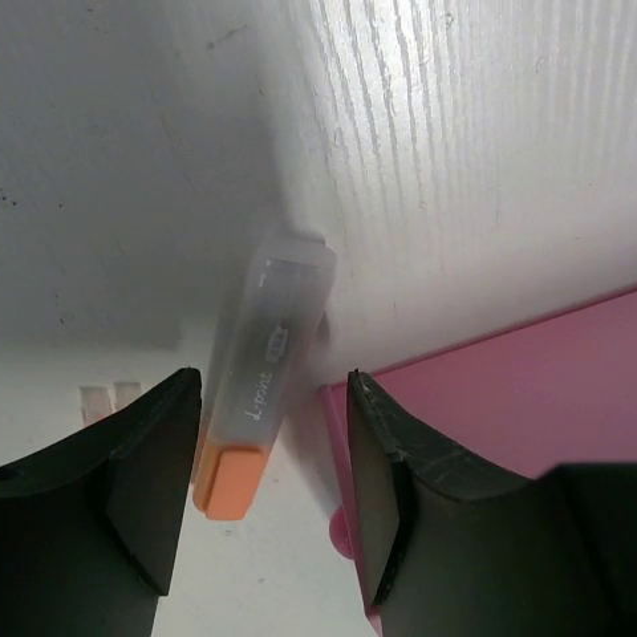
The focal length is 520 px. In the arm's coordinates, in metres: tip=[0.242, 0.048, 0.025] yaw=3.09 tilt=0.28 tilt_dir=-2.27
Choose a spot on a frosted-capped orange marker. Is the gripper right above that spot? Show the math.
Frosted-capped orange marker: pixel (292, 271)
Spot straight below the gripper: (267, 361)
Error right in the image ≈ 0.010 m
Error up in the image ≈ 0.027 m
Image right, in the arm's axes = (cos(yaw), sin(yaw)) = (cos(3.09), sin(3.09)) = (-0.999, 0.052)
Image up, in the arm's axes = (-sin(yaw), cos(yaw)) = (-0.052, -0.999)
Move = error right × image right + error up × image up = 0.010 × (-0.999, 0.052) + 0.027 × (-0.052, -0.999) = (-0.011, -0.026) m
Target = tip + move = (0.242, 0.048) + (-0.011, -0.026) = (0.231, 0.022) m
Distance to move = √((-0.011)² + (-0.026)²) = 0.028 m
Lined up (within 0.02 m)? 0.028 ≥ 0.02, so no
